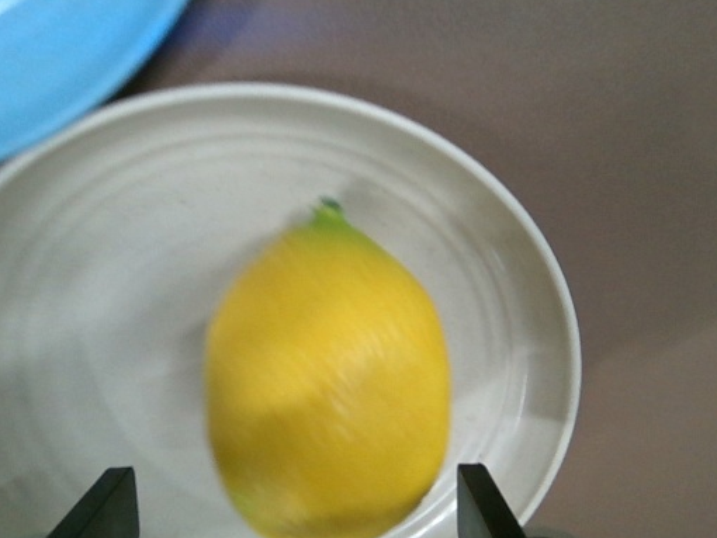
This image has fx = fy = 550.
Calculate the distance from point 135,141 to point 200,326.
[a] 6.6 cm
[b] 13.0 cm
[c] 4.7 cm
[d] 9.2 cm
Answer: [a]
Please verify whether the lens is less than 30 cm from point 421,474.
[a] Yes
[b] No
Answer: [a]
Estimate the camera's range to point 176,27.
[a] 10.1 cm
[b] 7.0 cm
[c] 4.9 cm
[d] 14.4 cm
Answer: [d]
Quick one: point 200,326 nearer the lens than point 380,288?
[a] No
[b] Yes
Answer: [a]
